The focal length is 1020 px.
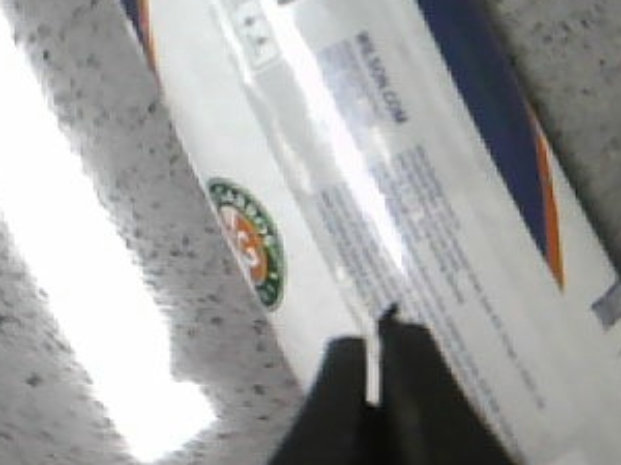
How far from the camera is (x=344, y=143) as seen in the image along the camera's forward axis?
19.2 centimetres

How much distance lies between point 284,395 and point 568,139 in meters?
0.101

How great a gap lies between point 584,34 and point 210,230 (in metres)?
0.114

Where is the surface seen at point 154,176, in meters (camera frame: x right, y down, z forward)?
(-0.041, -0.015, 0.267)

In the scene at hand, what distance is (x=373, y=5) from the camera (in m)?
0.192

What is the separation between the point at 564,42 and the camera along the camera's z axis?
270 mm

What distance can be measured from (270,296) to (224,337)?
0.062 meters

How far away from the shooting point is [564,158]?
27.1 centimetres

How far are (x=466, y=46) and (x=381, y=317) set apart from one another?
5.6cm

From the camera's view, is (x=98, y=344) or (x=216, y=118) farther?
(x=98, y=344)

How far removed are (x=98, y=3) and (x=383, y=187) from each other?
11.4cm

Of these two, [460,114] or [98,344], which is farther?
[98,344]

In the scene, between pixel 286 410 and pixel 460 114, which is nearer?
pixel 460 114

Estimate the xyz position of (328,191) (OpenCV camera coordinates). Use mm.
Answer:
(3, -8, 195)

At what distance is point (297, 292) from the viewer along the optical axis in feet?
0.671

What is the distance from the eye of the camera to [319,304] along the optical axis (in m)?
0.202

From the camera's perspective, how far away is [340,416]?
94 millimetres

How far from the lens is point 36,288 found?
0.267 meters

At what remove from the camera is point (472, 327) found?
0.194m

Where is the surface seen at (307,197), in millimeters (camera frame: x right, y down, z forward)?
(-1, -7, 197)

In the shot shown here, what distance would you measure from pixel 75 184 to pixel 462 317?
119mm
